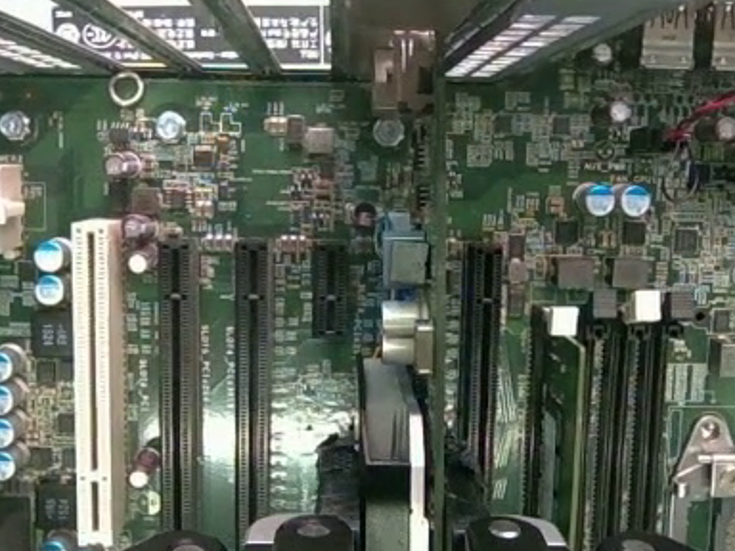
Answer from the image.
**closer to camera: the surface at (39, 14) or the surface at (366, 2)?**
the surface at (366, 2)

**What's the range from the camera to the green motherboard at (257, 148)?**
200 mm

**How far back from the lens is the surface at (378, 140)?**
201 mm

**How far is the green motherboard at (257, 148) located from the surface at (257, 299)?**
41 mm

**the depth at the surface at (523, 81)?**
200 mm

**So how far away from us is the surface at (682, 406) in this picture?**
215 mm

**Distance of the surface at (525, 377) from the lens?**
212 mm

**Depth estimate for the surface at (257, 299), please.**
206 mm

